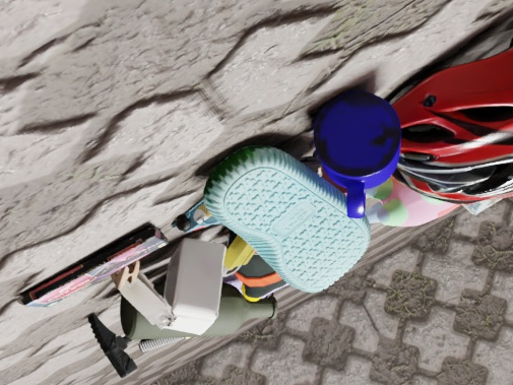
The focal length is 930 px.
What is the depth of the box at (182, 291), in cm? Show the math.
Edges: (112, 278), (222, 278)
True size ≈ 13.0 cm
Size in the image = 222 − 112 = 110 px
Depth = focal length × true size ÷ size in the image = 930 × 13.0 ÷ 110 = 109.9 cm
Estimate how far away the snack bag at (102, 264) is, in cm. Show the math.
Edges: (22, 304), (160, 230)
True size ≈ 16.2 cm
Size in the image = √((160 − 22)² + (304 − 230)²) = 157 px
Depth = focal length × true size ÷ size in the image = 930 × 16.2 ÷ 157 = 96.0 cm
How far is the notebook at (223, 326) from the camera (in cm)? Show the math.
Edges: (138, 339), (276, 299)
True size ≈ 21.8 cm
Size in the image = √((276 − 138)² + (339 − 299)²) = 144 px
Depth = focal length × true size ÷ size in the image = 930 × 21.8 ÷ 144 = 140.8 cm
